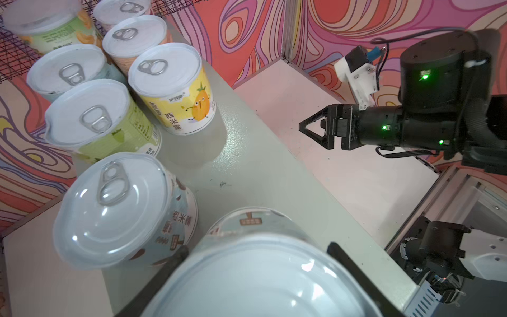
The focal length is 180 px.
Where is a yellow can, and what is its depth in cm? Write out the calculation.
Pixel: (168, 78)
Edges: (150, 109), (202, 66)
Apparent span = √((202 − 150)² + (109 − 66)²) = 67 px
True span ≈ 6.8 cm
Depth = focal length × true span / apparent span = 180 × 6.8 / 67 = 18.3 cm
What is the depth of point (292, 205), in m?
0.177
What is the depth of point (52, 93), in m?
0.175
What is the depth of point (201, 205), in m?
0.182
